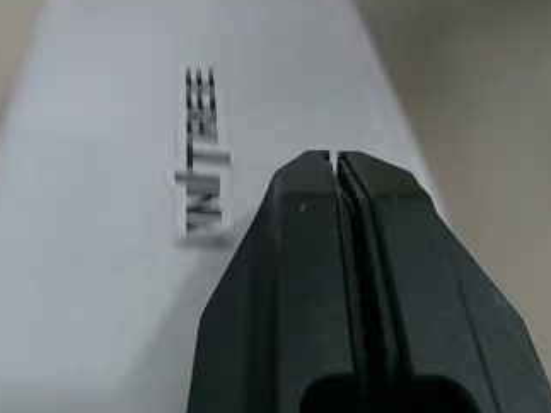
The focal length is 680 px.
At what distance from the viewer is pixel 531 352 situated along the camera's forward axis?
6.5 cm

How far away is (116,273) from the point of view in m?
0.101

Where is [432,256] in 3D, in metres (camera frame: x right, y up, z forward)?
(0.016, -0.005, 0.070)

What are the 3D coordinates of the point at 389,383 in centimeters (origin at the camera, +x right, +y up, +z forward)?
(1.0, -1.6, 6.3)

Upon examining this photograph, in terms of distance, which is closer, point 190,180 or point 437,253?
point 437,253

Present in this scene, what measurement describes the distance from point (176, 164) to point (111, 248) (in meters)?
0.020

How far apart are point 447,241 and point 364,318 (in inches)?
0.50

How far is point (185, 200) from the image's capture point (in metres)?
0.111

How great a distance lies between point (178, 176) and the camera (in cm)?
11.5

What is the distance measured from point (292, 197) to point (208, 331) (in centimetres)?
1.7

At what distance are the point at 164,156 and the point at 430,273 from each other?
6.4 cm

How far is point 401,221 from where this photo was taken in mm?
73

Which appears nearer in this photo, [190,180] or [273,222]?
[273,222]

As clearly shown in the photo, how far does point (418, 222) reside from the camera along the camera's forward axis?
0.073 metres

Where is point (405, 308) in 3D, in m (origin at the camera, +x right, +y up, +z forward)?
(0.012, -0.009, 0.065)

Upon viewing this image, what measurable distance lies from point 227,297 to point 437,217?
0.024 meters

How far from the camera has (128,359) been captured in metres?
0.092

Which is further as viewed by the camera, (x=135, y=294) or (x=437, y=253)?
(x=135, y=294)

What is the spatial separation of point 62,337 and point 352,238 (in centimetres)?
4.6

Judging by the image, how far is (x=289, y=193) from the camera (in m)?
0.075

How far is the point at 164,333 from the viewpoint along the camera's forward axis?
0.093 meters
